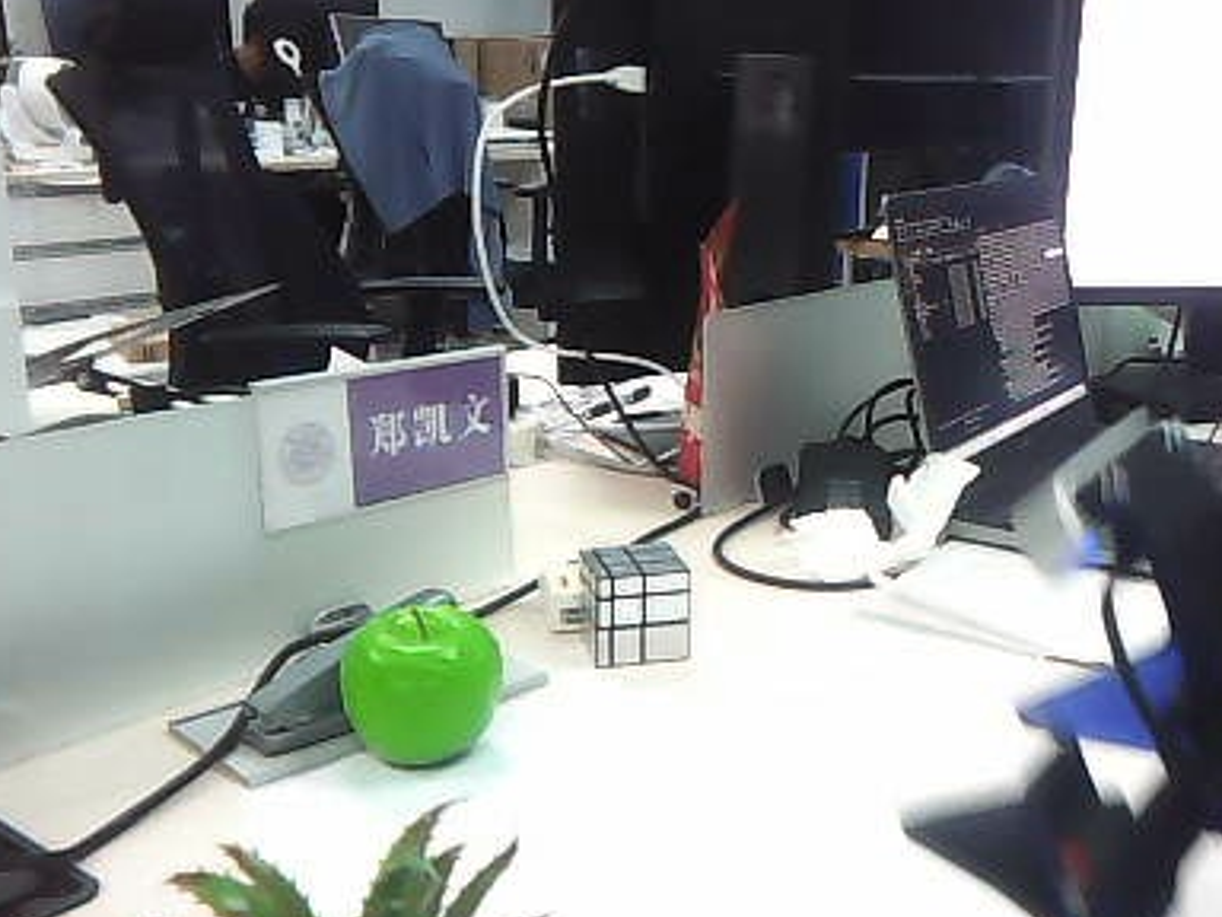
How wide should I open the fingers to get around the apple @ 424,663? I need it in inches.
about 3.0 inches
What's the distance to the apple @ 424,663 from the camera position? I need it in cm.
about 71.1 centimetres
